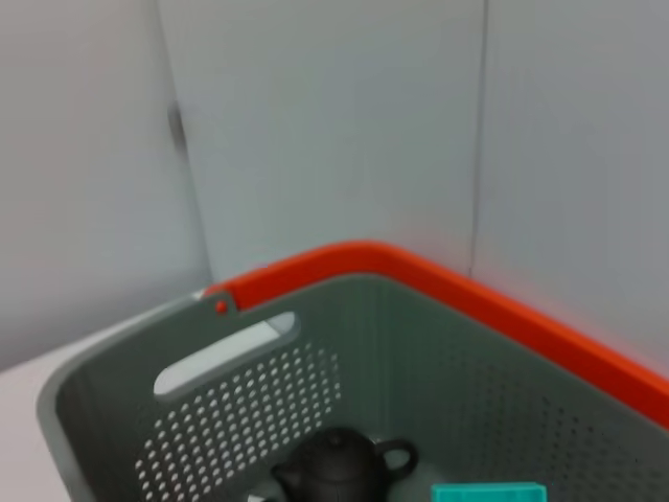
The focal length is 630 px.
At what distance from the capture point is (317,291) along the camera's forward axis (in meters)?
0.47

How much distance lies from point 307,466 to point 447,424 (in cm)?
11.0

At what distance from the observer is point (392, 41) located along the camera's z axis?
0.41 meters

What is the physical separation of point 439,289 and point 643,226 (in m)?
0.14

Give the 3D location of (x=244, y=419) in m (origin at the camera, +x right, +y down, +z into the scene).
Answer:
(-0.072, 0.124, 0.475)

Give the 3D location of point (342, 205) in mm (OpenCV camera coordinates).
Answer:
(1, -40, 522)

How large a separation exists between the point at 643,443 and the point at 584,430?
0.04m

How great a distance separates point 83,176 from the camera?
2.242 feet

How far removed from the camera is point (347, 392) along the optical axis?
52.7 centimetres

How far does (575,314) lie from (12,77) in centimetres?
54.8

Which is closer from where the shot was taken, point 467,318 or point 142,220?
point 467,318

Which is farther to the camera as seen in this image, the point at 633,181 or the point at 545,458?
the point at 545,458

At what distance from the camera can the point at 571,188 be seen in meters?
0.34

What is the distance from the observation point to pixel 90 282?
0.74 m

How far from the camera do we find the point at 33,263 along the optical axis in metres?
0.70

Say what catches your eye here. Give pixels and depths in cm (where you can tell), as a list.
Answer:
- dark teapot (340, 466): 46.5 cm
- teal block (490, 494)

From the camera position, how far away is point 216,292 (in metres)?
0.42

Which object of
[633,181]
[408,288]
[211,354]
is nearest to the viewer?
[633,181]
